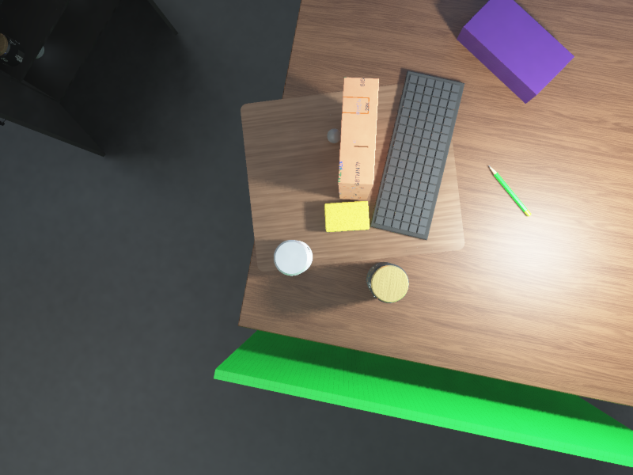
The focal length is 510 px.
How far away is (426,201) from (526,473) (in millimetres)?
1327

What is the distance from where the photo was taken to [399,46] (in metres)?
1.159

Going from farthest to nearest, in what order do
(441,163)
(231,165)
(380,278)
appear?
(231,165) > (441,163) > (380,278)

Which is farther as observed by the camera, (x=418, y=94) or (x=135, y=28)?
(x=135, y=28)

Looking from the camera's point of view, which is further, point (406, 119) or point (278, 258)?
point (406, 119)

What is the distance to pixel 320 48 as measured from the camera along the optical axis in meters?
1.169

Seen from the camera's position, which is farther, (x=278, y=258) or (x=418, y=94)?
(x=418, y=94)

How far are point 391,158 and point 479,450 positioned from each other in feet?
4.285

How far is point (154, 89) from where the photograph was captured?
2.000m

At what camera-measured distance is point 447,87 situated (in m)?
1.133

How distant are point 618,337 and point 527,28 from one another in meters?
0.695

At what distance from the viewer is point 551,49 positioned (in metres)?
1.073

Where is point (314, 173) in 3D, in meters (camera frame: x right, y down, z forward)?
(-0.004, -0.145, 1.162)

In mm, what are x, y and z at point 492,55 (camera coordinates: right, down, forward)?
(373, -386, 1085)

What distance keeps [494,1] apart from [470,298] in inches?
25.08

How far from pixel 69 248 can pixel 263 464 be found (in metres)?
1.120

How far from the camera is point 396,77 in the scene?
1.158m

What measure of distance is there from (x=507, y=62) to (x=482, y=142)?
0.174m

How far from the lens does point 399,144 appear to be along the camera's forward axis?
1.136 meters

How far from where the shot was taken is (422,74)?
1.142 meters

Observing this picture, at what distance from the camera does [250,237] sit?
1967mm

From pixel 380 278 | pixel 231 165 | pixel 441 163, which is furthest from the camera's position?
pixel 231 165

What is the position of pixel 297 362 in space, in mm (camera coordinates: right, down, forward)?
(-45, 307, 1253)
